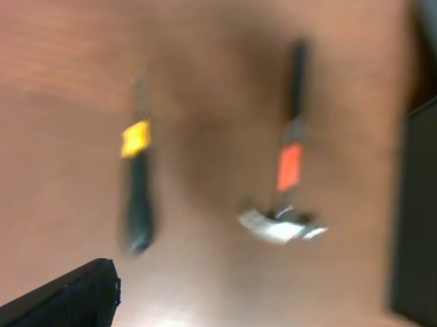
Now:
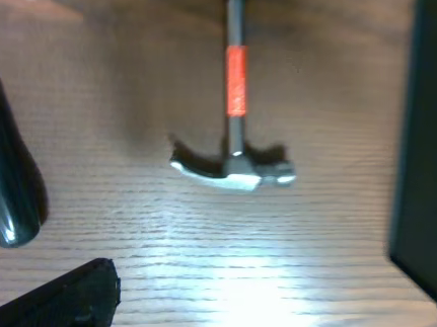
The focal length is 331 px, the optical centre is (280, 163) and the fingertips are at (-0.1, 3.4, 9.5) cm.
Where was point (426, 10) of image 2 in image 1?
[410, 137]
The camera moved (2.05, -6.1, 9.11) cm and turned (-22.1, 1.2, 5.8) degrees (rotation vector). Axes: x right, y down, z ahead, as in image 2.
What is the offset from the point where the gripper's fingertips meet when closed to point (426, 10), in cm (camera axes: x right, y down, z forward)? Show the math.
Match in image 1: (410, 137)
Lens distortion: small, but the point shifts too little to triangulate reliably
Depth ≈ 18.9 cm
Right of the camera ≈ 8.5 cm
Down from the camera ≈ -8.9 cm
From the fingertips = (right, down, depth) - fingertips = (8.5, -8.9, 18.9) - (-0.1, 3.4, 9.5) = (8.6, -12.3, 9.4) cm
Would closing now pinch that exact spot? no
